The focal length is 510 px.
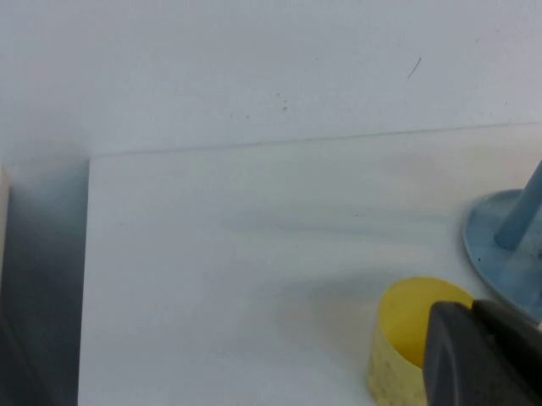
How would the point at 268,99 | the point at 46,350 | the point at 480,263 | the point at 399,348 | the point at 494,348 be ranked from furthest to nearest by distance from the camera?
1. the point at 46,350
2. the point at 268,99
3. the point at 480,263
4. the point at 399,348
5. the point at 494,348

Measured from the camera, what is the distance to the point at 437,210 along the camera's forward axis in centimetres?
57.5

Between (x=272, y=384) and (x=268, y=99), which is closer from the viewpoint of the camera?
(x=272, y=384)

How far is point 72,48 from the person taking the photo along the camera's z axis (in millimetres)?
519

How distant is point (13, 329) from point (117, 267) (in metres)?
0.40

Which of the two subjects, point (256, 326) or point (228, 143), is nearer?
point (256, 326)

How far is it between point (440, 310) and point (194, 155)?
1.804 ft

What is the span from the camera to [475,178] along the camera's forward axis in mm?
617

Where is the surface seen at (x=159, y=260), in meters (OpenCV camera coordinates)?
(-0.107, 0.050, 0.506)

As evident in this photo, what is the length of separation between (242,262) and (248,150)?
0.19m

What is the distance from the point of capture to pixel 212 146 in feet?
2.07

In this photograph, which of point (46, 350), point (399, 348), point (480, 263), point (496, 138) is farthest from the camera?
point (46, 350)

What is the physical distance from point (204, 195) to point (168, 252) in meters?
0.09

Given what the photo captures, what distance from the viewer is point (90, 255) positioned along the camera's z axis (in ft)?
1.67

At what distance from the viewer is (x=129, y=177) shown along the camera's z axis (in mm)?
598

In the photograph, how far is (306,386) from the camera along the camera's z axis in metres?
0.41

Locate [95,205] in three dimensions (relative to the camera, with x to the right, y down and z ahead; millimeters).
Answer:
(-189, -5, 562)

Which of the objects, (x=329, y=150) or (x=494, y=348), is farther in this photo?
(x=329, y=150)

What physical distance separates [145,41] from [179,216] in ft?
0.60

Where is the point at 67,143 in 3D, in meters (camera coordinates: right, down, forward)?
(-0.230, -0.076, 0.592)

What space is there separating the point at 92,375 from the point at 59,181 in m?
0.29

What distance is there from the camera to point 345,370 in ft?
1.39

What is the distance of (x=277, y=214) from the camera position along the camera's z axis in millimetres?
562
